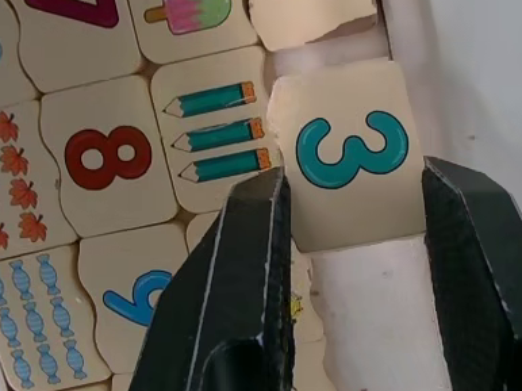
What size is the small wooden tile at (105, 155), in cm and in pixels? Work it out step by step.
Actual size ≈ 3.5 cm
Edges: (89, 86), (123, 229)
Apparent size = √((123 - 89)² + (229 - 86)²) = 147 px
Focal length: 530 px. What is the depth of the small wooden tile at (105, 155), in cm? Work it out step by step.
Distance = focal length × actual size / apparent size = 530 × 3.5 / 147 = 12.6 cm
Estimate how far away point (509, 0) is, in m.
0.115
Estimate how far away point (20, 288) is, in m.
0.131
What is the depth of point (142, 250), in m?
0.127
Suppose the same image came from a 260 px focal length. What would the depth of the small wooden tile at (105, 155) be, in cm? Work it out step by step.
Distance = focal length × actual size / apparent size = 260 × 3.5 / 147 = 6.2 cm
